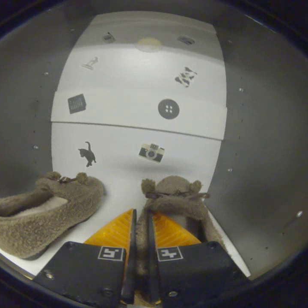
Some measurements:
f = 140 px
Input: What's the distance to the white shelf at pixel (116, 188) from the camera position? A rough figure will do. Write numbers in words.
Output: Twenty-six centimetres.
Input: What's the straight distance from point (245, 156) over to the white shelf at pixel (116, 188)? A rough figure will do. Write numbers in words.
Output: Twenty-four centimetres.
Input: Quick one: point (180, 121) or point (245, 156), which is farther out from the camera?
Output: Point (180, 121).
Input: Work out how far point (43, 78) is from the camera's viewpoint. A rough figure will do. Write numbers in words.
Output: Fifteen centimetres.
